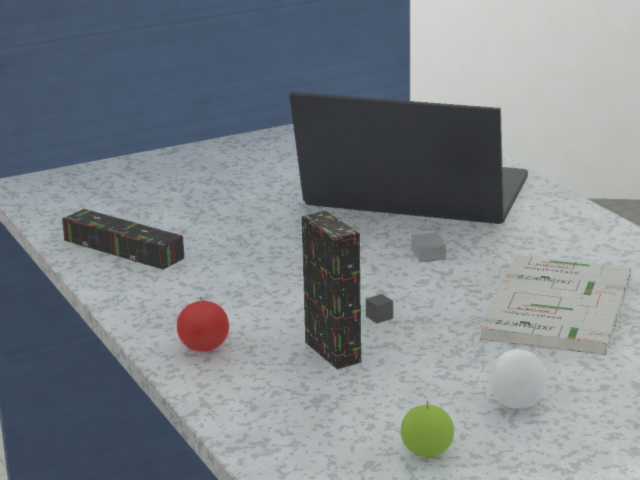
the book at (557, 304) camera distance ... 1.98 meters
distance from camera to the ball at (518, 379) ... 1.72 meters
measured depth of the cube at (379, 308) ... 1.97 meters
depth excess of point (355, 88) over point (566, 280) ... 0.73 meters
